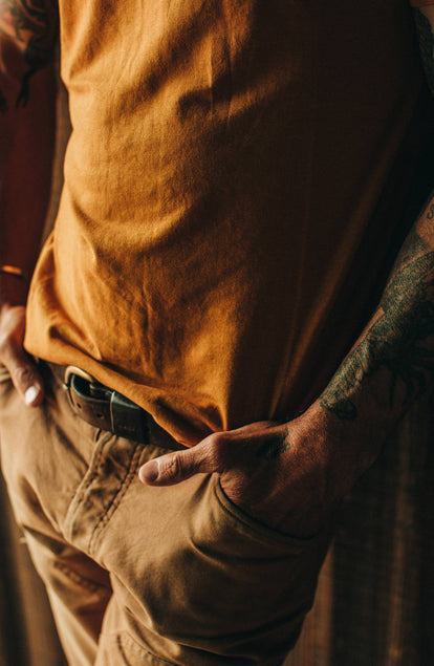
Please tell me the depth of the surface at 361,267 as seen from the camera.
Roughly 0.641 m
Say how far the belt buckle near 69,377 is from the surface at 20,209.
Roughly 0.331 m
Depth of the belt buckle from the viewer?
Roughly 0.740 m
Looking from the camera, how much further away is the surface at 20,209 than the surface at 167,323?
Roughly 0.287 m
How far apart are the surface at 167,323 and the surface at 361,267 in real space, point to point?
Roughly 0.207 m
How far away does the surface at 425,121 sit from the point where this was shot?
Roughly 0.620 m
